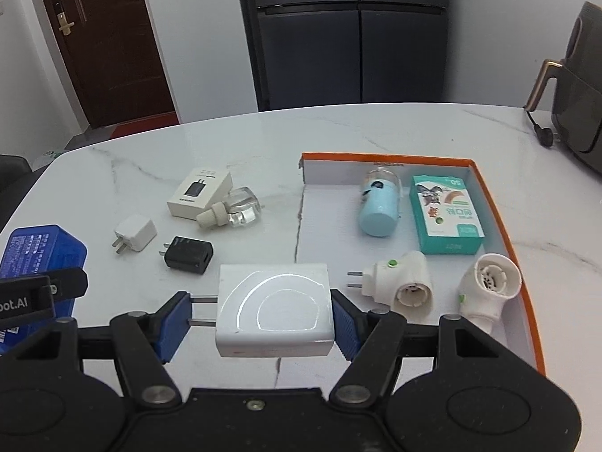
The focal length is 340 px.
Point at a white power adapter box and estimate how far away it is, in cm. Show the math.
Location: (205, 188)
Opposite edges: (179, 216), (220, 170)
Size in the image = √((220 - 179)² + (216 - 170)²) = 62 px
Actual size ≈ 8.1 cm
Depth = focal length · actual size / size in the image = 340 · 8.1 / 62 = 44.4 cm
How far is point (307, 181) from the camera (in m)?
0.421
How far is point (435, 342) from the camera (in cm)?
8.2
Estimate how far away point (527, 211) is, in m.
0.332
